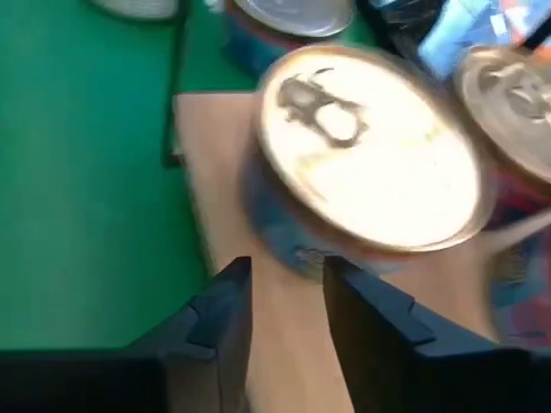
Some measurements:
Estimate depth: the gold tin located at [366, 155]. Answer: around 0.118 meters
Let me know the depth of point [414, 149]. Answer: around 0.127 meters
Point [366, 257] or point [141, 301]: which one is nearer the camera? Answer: point [366, 257]
